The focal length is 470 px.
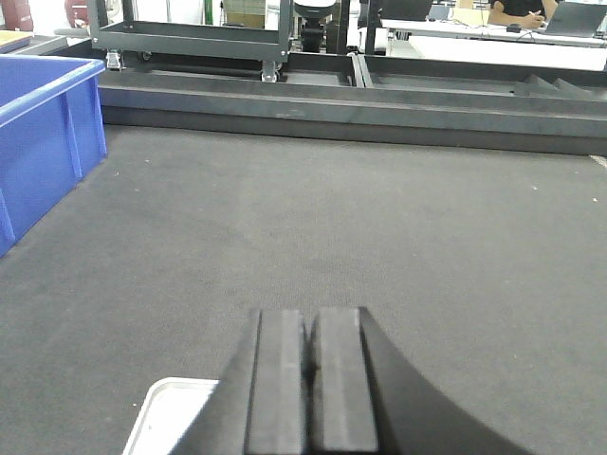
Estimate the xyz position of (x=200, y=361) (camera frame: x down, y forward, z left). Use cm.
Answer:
(15.0, 46.9, 10.3)

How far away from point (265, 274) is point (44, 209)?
0.34 metres

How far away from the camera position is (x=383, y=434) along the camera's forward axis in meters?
0.08

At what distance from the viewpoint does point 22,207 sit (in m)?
0.62

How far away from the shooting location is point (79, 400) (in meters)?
0.42

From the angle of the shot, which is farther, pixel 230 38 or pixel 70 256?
pixel 230 38

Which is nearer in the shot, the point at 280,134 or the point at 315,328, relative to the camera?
the point at 315,328

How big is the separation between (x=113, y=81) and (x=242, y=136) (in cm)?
33.4

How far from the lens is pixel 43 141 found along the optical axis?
2.160ft

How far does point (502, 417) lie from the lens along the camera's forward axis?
0.43 meters

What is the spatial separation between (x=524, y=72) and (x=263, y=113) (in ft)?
4.50

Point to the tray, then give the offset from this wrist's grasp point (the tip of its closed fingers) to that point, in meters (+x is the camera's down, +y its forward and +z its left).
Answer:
(166,412), offset (0.146, 0.292, 0.120)

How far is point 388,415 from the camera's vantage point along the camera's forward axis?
79 mm

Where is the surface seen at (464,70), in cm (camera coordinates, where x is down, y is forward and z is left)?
(-56.7, 192.9, -64.7)

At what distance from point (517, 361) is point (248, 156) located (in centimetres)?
60.0

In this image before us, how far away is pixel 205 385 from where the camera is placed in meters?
0.44

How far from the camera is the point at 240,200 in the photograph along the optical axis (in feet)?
2.51

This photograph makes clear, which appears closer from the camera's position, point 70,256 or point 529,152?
point 70,256
